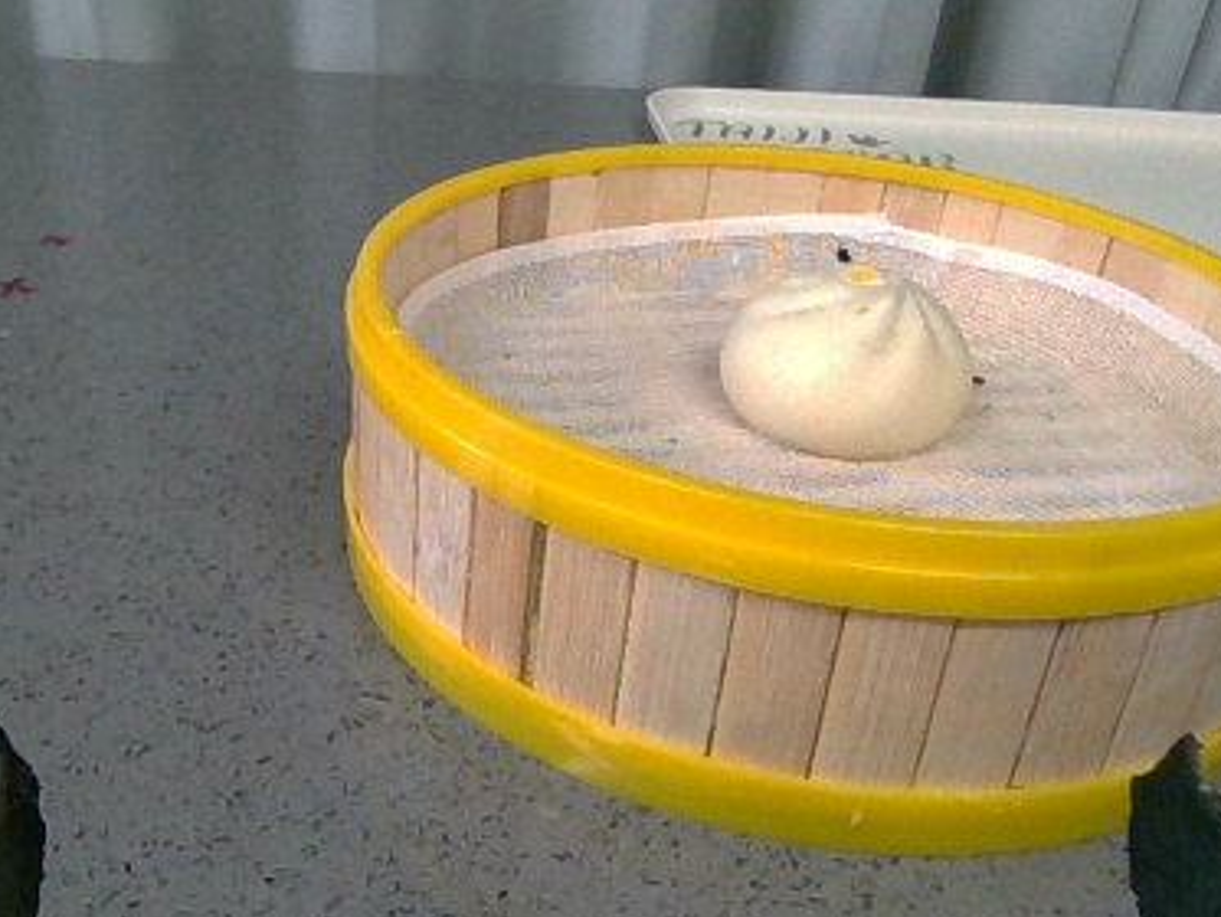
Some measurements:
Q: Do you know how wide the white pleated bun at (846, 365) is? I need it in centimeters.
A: 5cm
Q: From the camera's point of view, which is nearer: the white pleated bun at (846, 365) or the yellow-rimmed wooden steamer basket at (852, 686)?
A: The yellow-rimmed wooden steamer basket
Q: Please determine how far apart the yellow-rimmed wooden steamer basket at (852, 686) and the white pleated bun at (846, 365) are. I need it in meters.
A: 0.10m
